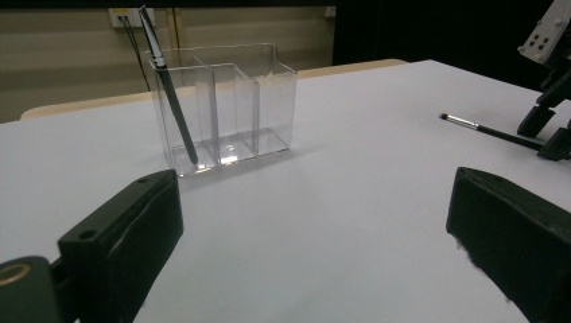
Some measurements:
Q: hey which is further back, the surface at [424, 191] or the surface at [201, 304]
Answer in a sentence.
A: Between the surface at [424, 191] and the surface at [201, 304], the greater distance from the camera belongs to the surface at [424, 191].
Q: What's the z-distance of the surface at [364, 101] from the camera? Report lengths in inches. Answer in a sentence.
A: From where the picture was taken, the surface at [364, 101] is about 18.1 in away.
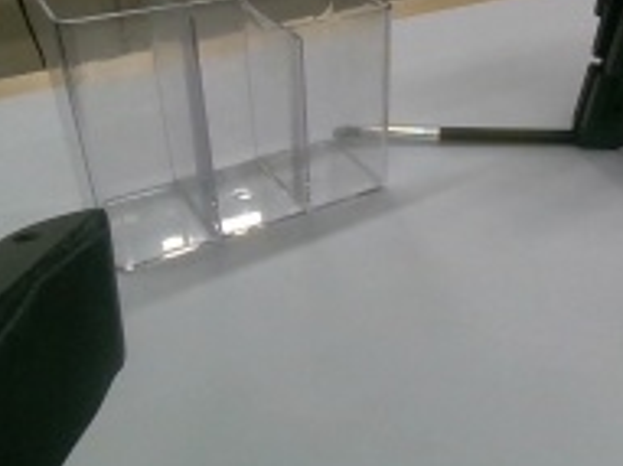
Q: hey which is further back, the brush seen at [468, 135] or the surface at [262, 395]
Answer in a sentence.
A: Between the brush seen at [468, 135] and the surface at [262, 395], the greater distance from the camera belongs to the brush seen at [468, 135].
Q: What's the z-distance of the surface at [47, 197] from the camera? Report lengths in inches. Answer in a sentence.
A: From where the picture was taken, the surface at [47, 197] is about 13.3 in away.
